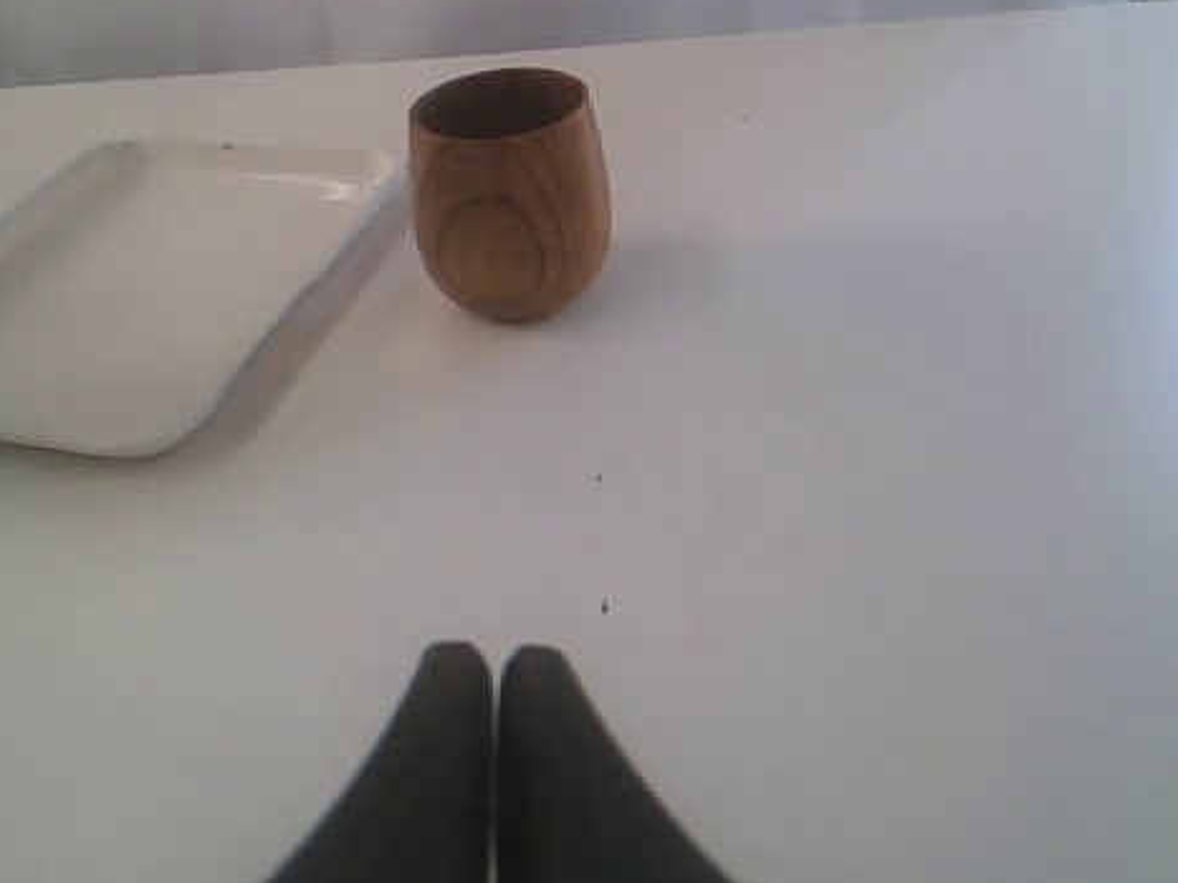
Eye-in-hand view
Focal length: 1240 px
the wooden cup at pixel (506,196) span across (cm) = 7.4
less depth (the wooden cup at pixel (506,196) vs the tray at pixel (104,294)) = wooden cup
